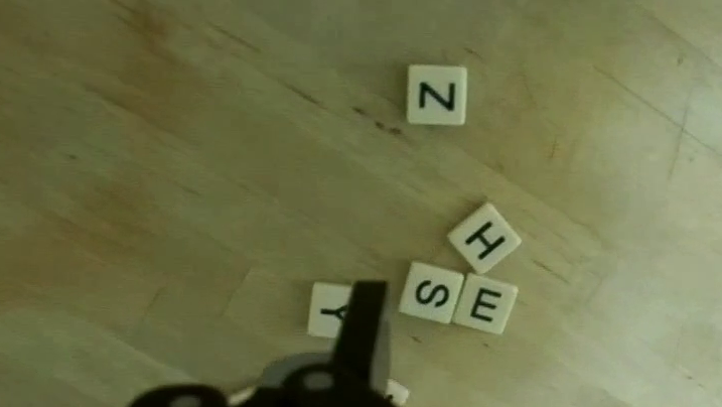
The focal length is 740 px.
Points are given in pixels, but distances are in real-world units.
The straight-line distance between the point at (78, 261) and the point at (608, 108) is 18.3 cm.
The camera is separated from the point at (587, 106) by 24.3 cm.
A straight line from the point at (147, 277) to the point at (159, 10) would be 8.6 cm long.
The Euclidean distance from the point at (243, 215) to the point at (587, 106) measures 12.1 cm.
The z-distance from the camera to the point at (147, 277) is 25.5 cm.
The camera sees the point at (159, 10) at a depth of 23.8 cm.
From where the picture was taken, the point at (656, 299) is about 25.8 cm away.
